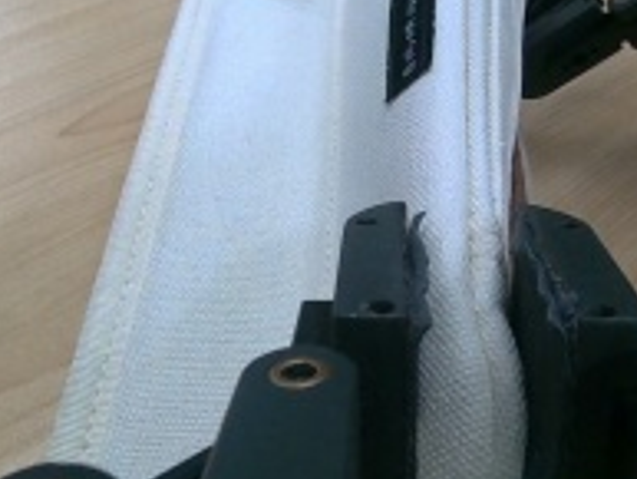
Input: checking depth order, the spot at x=529, y=467 or the spot at x=328, y=74 nearer the camera? Tell me briefly.
Output: The spot at x=529, y=467, by the look of it.
Input: Looking at this photo, what's the depth of the spot at x=516, y=308? Roughly is fine. Tell me briefly.
Output: About 10 cm from the camera.
Input: Find the depth of the spot at x=11, y=117. Roughly is fine. Tell me briefly.
Output: Approximately 23 cm.
Input: Of the spot at x=84, y=454 and the spot at x=77, y=289, which sits deeper in the scene? Tell me briefly.
Output: The spot at x=77, y=289.
Input: What's the range from the camera to the spot at x=335, y=477? Roughly is fine. Answer in a sentence.
Output: I'd estimate 6 cm.
Input: Distance from the spot at x=77, y=289 to the spot at x=11, y=117? Roughly is fine. Answer in a sentence.
Output: My estimate is 7 cm.
